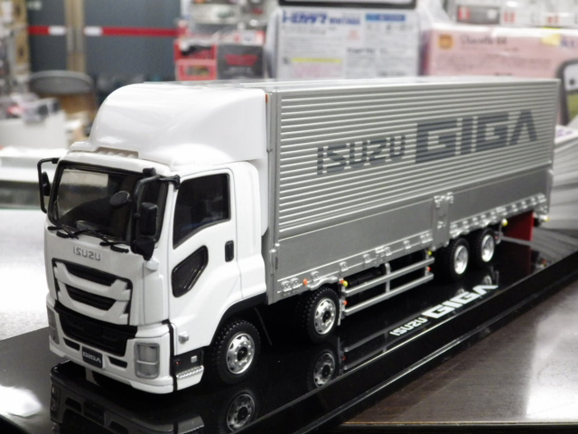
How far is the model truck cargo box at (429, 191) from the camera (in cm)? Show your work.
Edges: (268, 195), (550, 195)
True span ~ 12.2 cm
Apparent span = 550 - 268 = 282 px
Focal length ~ 830 px
Depth = focal length * true span / apparent span = 830 * 12.2 / 282 = 35.9 cm
